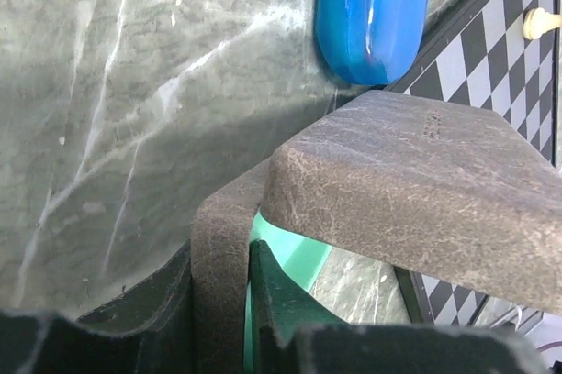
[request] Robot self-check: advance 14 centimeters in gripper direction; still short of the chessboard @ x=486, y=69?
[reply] yes
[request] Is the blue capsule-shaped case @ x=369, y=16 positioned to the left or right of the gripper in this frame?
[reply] right
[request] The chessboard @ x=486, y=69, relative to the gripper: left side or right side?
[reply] right
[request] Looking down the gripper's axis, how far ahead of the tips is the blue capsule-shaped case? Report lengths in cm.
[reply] 11.1 centimeters
